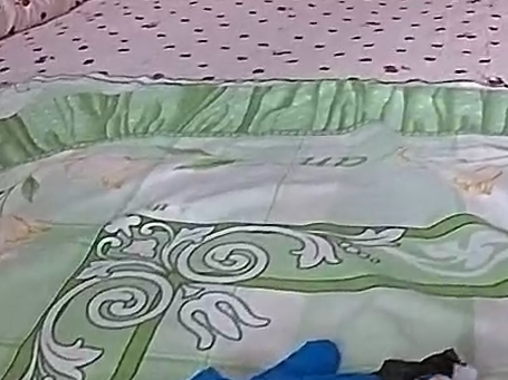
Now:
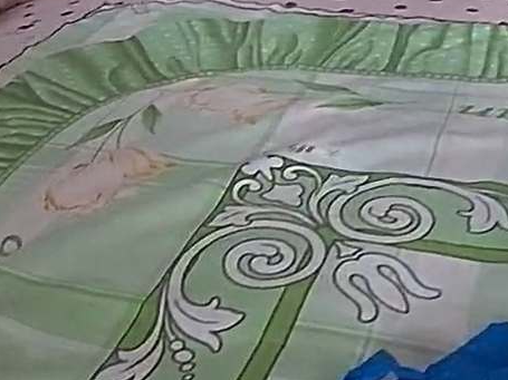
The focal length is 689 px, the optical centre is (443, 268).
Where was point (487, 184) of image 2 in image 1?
[318, 225]
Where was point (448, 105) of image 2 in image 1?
[291, 158]
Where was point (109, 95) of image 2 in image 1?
out of view
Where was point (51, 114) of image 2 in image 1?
out of view
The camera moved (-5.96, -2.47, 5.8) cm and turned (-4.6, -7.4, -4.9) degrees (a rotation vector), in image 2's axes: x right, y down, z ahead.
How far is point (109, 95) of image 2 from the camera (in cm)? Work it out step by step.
Same point in image 1: out of view, so can't triangulate
Estimated depth: about 63.2 cm
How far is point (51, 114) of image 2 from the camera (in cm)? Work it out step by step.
Same point in image 1: out of view, so can't triangulate
Estimated depth: about 59.0 cm
